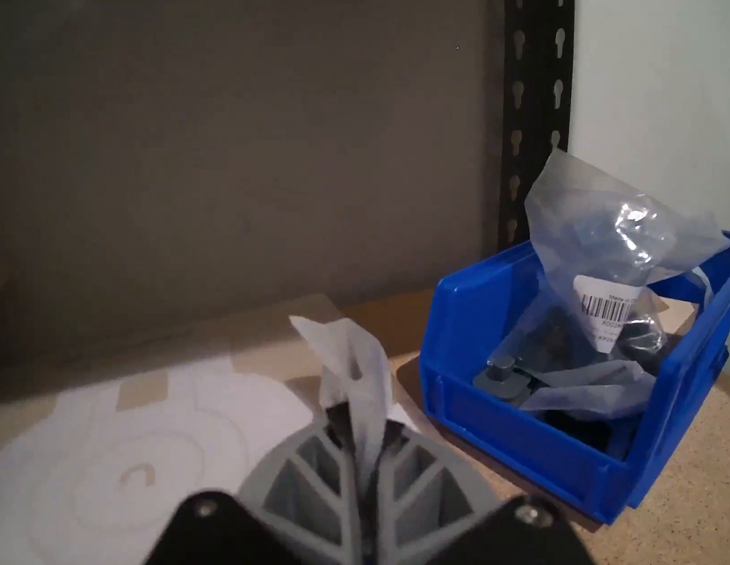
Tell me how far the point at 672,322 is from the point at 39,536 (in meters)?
0.281

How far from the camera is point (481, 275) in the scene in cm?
21.2

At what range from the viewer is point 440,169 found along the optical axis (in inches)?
14.18

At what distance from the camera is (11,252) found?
0.269 meters

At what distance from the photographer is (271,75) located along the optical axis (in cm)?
29.2

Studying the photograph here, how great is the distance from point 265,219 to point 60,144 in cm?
14.3

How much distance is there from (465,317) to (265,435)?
0.353 feet

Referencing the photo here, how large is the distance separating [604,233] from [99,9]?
0.306 metres

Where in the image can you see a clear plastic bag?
[352,365]

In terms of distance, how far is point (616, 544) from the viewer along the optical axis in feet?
0.478

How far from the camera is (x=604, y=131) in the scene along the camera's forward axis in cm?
40.7

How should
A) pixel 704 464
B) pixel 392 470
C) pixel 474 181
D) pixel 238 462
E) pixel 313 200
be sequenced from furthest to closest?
pixel 474 181
pixel 313 200
pixel 704 464
pixel 238 462
pixel 392 470

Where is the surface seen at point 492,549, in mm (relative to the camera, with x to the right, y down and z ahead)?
(21, 44, 67)

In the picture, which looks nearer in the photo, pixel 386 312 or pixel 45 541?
pixel 45 541

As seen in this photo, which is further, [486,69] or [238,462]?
[486,69]

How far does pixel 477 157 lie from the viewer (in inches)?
14.49

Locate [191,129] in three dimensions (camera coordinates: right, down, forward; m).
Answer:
(-0.115, -0.103, 0.287)

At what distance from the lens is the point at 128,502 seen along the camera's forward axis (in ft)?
0.423
